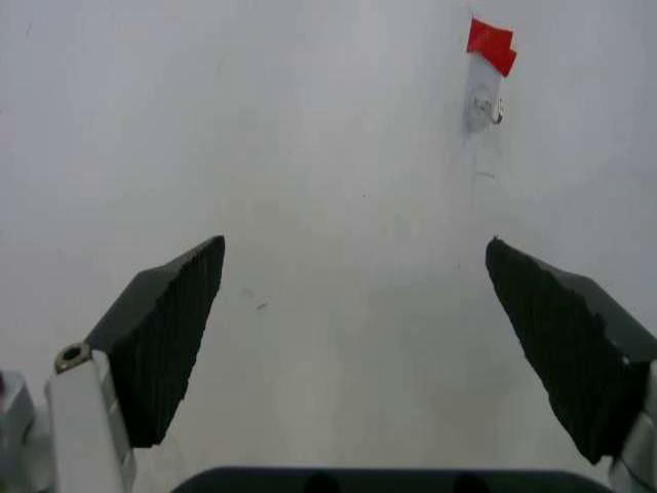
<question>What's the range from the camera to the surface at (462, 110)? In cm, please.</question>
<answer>About 37.8 cm from the camera.</answer>
